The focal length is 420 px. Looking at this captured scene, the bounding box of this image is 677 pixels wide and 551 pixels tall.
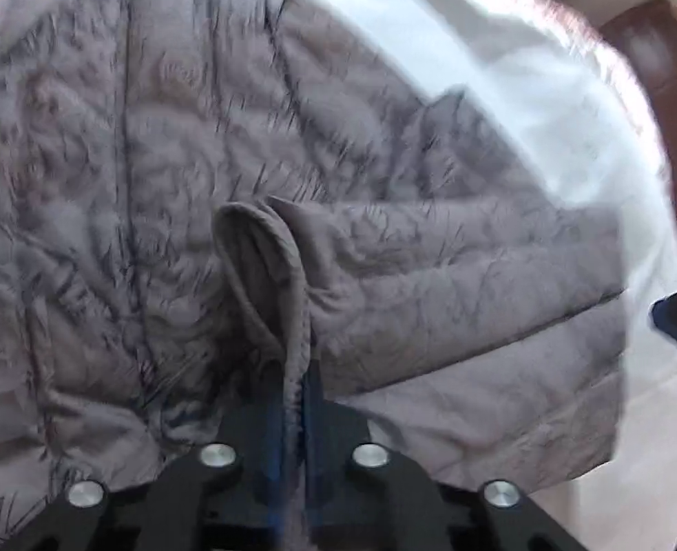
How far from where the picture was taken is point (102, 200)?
11.5 centimetres

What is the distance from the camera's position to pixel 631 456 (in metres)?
0.256

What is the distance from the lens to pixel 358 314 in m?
0.130

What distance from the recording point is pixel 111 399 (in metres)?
0.102

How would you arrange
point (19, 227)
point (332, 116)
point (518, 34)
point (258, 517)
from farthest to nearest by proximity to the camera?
point (518, 34) > point (332, 116) > point (19, 227) > point (258, 517)

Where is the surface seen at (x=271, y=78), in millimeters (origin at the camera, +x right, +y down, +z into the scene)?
(-26, -79, 157)

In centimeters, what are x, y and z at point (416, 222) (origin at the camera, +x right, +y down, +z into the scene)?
(2.8, -1.9, 15.2)

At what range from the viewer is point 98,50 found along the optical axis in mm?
125

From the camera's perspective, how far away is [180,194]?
0.128 metres

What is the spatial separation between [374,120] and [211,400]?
0.133m

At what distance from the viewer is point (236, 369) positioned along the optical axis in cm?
12.4

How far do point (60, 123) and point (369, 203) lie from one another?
117 mm

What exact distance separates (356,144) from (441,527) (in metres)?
0.145

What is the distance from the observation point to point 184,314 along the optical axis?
119mm

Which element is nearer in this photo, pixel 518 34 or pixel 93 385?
pixel 93 385

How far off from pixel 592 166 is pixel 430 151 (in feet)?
0.754

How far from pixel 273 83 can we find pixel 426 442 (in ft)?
0.476

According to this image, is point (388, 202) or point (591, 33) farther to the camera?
point (591, 33)

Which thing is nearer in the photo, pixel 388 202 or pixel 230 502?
pixel 230 502

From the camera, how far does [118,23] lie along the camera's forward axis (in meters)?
0.131

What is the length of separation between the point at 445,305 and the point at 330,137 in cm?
7.9

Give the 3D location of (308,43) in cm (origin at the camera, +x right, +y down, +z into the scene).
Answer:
(-1.2, -10.6, 17.5)

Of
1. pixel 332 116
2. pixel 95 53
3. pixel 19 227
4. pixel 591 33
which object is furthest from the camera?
pixel 591 33
